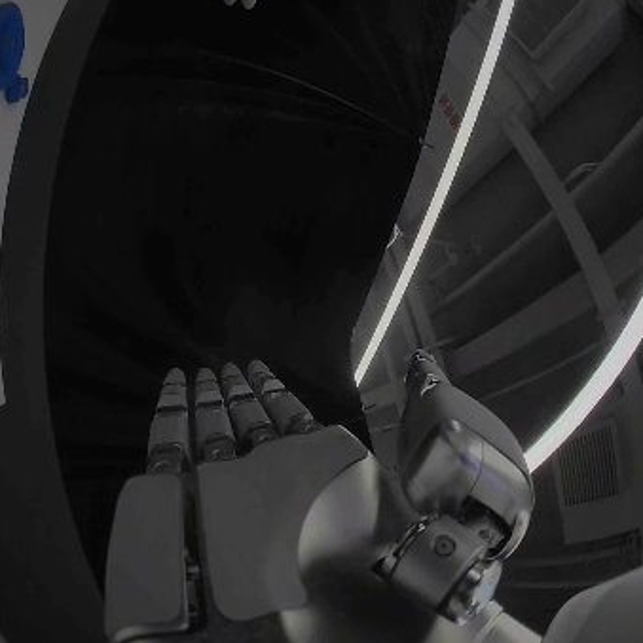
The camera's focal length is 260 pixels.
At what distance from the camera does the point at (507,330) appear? ~2.2 meters
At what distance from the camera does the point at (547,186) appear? ~1.3 meters
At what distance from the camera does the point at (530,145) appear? ~1.2 meters
